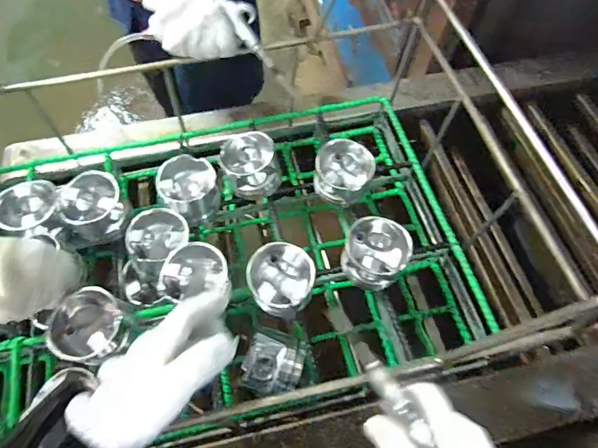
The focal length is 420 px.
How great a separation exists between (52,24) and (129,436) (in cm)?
255.0

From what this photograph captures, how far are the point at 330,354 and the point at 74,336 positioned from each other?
0.373 meters

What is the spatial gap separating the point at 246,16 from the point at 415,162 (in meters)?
0.370

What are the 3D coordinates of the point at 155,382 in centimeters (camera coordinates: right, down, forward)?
(-11.9, 13.1, 34.8)

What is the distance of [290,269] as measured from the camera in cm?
59.4

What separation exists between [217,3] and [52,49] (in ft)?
6.453

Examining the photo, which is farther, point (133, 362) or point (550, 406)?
point (550, 406)

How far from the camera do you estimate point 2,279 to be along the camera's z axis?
472 mm

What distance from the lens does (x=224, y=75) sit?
3.340 ft

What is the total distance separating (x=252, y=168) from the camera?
0.637 m

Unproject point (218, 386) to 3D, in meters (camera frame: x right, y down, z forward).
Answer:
(-0.122, 0.243, 0.637)

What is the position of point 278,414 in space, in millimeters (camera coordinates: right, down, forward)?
(-32, 279, 633)

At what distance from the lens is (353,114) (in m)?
0.816

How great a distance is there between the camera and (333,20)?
145.9 cm

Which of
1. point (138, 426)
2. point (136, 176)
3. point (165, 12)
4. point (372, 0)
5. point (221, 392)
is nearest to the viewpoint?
point (138, 426)

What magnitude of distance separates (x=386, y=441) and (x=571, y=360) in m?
0.461

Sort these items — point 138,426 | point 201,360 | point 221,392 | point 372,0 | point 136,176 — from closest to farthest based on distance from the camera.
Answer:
1. point 138,426
2. point 201,360
3. point 221,392
4. point 136,176
5. point 372,0

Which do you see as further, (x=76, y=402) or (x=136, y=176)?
(x=136, y=176)

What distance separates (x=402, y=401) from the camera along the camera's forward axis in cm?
34.1

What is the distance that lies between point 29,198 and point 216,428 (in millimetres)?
446

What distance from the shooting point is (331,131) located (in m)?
0.825

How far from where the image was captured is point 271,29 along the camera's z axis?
8.027ft

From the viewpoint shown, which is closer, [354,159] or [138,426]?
[138,426]
